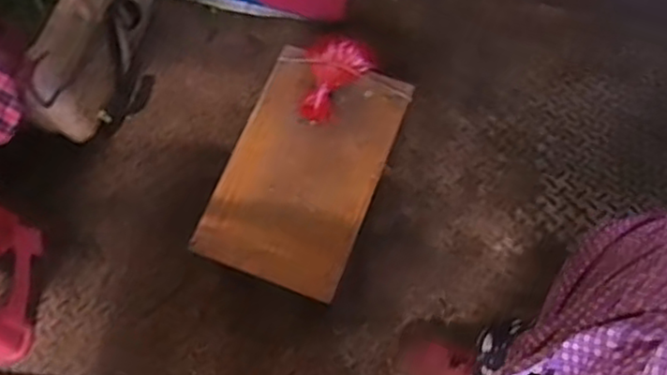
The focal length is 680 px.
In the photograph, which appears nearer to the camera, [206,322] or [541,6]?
[206,322]

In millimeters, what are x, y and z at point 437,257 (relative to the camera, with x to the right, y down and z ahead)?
(219, 147, 1429)

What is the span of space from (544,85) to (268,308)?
32.76 inches

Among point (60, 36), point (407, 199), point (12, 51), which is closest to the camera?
point (12, 51)

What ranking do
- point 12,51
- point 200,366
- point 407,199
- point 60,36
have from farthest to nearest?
point 407,199 → point 200,366 → point 60,36 → point 12,51

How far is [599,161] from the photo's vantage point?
5.016 feet

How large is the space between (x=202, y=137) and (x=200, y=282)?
1.153 feet

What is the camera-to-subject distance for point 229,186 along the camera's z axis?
124.5 centimetres

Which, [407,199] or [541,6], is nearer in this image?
[407,199]

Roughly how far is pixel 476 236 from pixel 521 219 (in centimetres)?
11.5

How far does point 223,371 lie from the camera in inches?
53.37

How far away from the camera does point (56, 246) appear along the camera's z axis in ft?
4.632

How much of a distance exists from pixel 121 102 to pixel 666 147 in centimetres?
124.2

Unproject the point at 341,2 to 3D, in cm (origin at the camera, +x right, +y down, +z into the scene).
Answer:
(2.0, -47.0, 172.9)

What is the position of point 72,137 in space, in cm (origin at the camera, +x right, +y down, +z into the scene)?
(-55.9, -10.7, 145.7)

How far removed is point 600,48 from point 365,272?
0.806 meters

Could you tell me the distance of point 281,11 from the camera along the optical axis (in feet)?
5.513

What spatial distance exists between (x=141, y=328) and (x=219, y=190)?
0.371 m

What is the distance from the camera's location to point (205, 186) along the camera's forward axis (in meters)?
1.565

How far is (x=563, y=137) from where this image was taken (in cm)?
155.5

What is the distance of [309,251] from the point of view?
1.200 meters

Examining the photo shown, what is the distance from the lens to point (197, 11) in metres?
1.722
